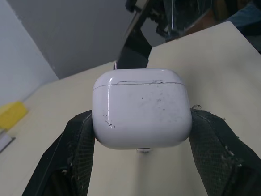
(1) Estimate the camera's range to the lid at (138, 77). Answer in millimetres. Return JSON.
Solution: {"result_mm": 94}
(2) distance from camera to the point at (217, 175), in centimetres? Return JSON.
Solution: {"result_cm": 6.6}
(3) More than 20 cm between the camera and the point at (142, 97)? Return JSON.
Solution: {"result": false}
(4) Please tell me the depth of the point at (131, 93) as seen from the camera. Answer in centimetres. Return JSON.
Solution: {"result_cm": 8.9}
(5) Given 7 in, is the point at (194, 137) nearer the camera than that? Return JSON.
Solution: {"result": true}
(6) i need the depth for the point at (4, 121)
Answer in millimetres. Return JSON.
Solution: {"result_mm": 504}
